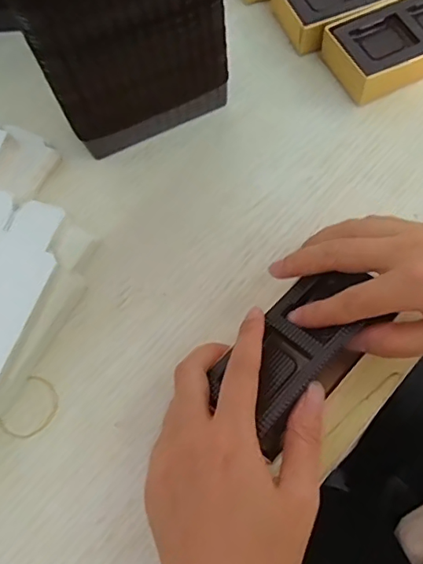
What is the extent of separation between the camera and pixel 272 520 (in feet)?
0.75

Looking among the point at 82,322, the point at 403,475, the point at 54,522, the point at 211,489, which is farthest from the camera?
the point at 403,475

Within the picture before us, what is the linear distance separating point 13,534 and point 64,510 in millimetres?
28

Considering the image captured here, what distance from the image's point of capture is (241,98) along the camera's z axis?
382 mm

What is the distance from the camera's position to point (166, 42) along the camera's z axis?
30.0 centimetres

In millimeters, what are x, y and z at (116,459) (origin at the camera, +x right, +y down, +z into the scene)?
(-53, 101, 307)

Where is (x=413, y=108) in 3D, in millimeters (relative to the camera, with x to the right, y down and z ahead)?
(152, -131, 362)

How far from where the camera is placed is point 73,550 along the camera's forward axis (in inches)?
11.57

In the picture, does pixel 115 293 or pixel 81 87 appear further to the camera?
pixel 115 293

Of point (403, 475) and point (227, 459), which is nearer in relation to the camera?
point (227, 459)

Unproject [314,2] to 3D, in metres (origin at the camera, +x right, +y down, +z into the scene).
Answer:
(0.079, -0.215, 0.371)

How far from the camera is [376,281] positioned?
0.830 feet

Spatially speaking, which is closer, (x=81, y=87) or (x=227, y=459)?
(x=227, y=459)

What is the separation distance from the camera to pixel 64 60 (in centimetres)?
28.4

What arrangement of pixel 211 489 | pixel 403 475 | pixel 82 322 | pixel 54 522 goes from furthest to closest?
pixel 403 475, pixel 82 322, pixel 54 522, pixel 211 489

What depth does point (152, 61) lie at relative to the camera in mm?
308

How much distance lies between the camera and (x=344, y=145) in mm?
360

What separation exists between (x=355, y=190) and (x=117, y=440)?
22.3 centimetres

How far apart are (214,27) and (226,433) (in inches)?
9.33

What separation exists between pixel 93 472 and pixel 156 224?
6.16 inches

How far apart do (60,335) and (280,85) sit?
0.794 ft

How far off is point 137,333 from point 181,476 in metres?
0.11

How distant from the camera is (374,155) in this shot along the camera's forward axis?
351 mm
